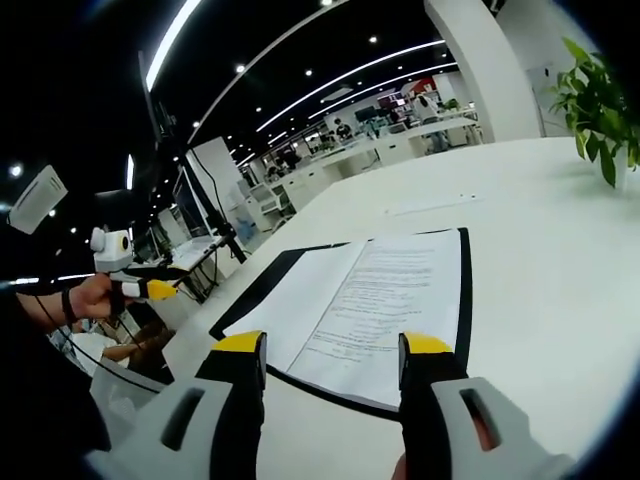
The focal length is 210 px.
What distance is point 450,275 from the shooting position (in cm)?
25.0

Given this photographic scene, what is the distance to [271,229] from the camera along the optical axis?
3.694 metres

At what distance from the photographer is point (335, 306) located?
30.6 centimetres

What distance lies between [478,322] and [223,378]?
241mm

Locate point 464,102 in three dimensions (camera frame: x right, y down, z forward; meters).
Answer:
(4.348, -4.528, 4.523)

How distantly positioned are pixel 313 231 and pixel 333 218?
80 millimetres

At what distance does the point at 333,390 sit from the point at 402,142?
237.1 centimetres

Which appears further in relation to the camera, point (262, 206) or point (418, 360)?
point (262, 206)

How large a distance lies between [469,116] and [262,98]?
4.781 metres

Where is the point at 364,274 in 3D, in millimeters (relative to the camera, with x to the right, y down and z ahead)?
(60, 49, 341)

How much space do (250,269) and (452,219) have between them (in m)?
0.563

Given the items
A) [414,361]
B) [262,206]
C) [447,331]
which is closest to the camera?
[414,361]

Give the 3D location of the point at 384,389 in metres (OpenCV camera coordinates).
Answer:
(0.052, 0.133, 0.157)

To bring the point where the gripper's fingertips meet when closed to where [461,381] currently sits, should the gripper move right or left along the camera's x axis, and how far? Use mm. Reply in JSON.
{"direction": "right", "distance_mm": 45}

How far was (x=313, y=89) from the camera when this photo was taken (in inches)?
167.63

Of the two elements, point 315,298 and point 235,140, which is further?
point 235,140

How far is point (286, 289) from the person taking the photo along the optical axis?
1.384 feet

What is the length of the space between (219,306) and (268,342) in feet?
0.919

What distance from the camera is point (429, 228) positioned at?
0.383 m

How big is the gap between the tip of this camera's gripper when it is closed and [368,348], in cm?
11.3

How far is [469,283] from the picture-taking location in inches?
9.00

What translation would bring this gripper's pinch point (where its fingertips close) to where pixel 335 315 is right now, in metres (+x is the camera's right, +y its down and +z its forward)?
(0.007, 0.039, 0.164)

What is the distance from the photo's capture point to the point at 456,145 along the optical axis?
374.5 cm

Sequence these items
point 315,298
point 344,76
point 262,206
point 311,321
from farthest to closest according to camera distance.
point 344,76
point 262,206
point 315,298
point 311,321

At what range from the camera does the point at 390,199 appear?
60.4 centimetres

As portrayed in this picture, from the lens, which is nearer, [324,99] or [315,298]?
[315,298]

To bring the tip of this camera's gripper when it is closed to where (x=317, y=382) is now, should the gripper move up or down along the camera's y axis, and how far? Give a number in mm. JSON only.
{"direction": "down", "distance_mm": 92}
